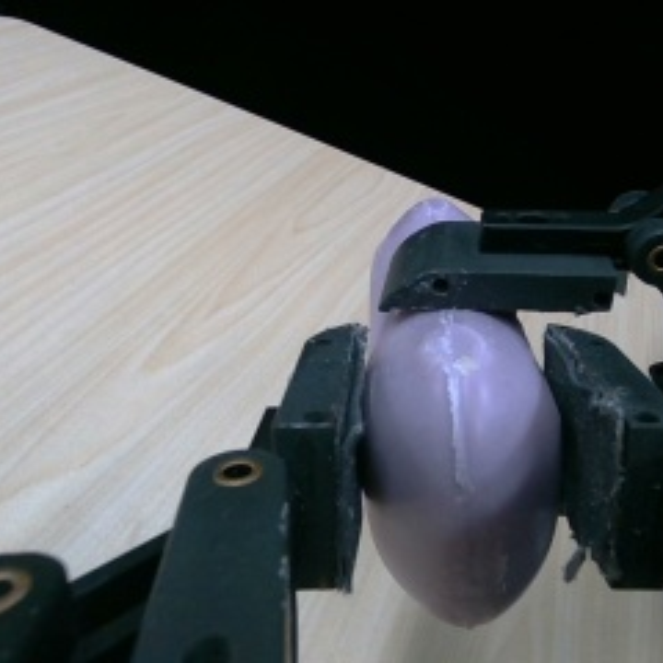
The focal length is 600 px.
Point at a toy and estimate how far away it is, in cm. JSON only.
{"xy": [457, 484], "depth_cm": 7.7}
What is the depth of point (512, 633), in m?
0.231
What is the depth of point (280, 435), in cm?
7.3
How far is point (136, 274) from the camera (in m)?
0.325
